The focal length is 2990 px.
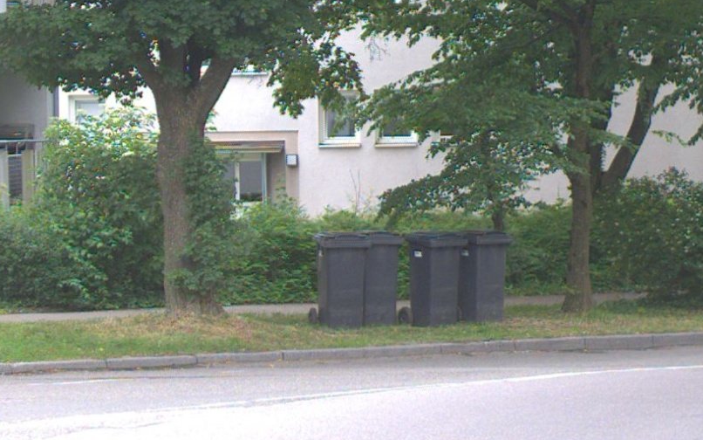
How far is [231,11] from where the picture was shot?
85.4ft

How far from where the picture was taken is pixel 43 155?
4264 centimetres

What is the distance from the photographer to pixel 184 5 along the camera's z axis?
25938 mm

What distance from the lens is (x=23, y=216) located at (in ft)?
121

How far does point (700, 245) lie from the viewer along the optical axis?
108ft

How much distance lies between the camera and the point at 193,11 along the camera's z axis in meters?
26.0

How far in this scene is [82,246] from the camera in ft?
121

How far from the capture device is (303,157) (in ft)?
192

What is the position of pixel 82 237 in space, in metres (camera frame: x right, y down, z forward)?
(-3.33, 0.22, 36.91)

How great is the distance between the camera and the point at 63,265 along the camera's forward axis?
120 feet
